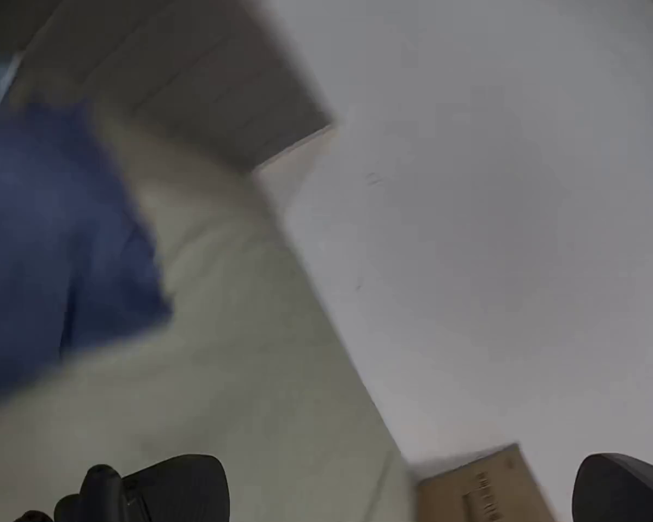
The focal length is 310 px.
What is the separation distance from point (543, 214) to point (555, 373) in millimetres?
650

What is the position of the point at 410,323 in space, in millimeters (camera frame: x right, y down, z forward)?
(307, 228, 1098)

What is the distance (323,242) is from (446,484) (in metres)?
1.121

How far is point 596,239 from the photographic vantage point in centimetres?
89.9

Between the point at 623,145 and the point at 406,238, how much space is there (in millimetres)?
1074

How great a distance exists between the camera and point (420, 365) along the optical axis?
108.9 cm

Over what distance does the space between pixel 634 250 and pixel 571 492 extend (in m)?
1.238

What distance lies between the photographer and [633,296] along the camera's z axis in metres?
0.839

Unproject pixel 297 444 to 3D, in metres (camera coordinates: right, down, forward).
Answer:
(-0.075, 0.366, 0.557)

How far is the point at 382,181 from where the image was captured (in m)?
1.121

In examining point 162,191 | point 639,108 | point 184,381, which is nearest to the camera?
point 184,381

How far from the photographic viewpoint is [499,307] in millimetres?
1011

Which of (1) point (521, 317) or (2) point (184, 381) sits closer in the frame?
(2) point (184, 381)

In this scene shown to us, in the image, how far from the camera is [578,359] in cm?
91.1

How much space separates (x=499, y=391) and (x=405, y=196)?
0.849 m

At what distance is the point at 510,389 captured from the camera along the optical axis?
993 mm

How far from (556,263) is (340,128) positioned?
3.231ft

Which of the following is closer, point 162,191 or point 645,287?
point 162,191

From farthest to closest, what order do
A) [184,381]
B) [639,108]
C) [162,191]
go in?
[639,108] > [162,191] > [184,381]

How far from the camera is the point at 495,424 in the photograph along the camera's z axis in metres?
1.005

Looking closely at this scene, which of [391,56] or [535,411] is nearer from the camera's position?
[535,411]

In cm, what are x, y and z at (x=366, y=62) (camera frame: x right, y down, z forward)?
(11.7, -83.1, 113.6)

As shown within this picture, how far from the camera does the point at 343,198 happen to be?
45.58 inches
